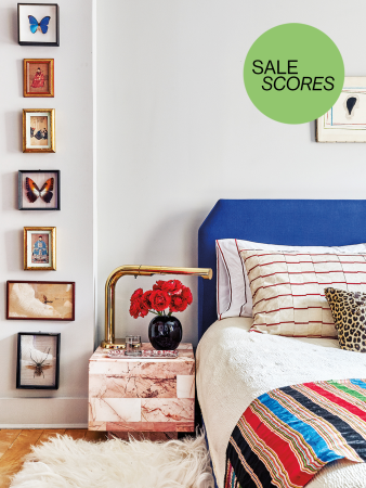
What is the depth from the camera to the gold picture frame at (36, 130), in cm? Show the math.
Opposite edges: (38, 108), (38, 152)
Real size across the view ~ 23.1 cm
Size in pixels = 152 - 108 = 44 px
Focal length ~ 400 px
Depth = focal length * real size / size in pixels = 400 * 23.1 / 44 = 210.0 cm
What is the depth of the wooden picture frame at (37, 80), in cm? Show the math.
Opposite edges: (38, 58), (38, 97)
Real size across the view ~ 20.3 cm
Size in pixels = 97 - 58 = 39 px
Depth = focal length * real size / size in pixels = 400 * 20.3 / 39 = 208.2 cm
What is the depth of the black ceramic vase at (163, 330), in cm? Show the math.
Opposite edges: (165, 315), (165, 350)
Real size across the view ~ 17.0 cm
Size in pixels = 350 - 315 = 35 px
Depth = focal length * real size / size in pixels = 400 * 17.0 / 35 = 194.3 cm
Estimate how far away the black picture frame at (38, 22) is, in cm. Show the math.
Opposite edges: (38, 3), (38, 45)
Real size across the view ~ 22.1 cm
Size in pixels = 45 - 3 = 42 px
Depth = focal length * real size / size in pixels = 400 * 22.1 / 42 = 210.5 cm
